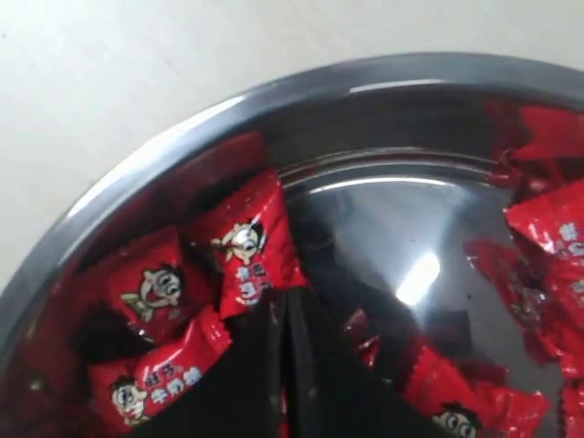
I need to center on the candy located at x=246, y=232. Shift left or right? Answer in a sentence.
The side of the gripper that the candy located at x=246, y=232 is on is the left.

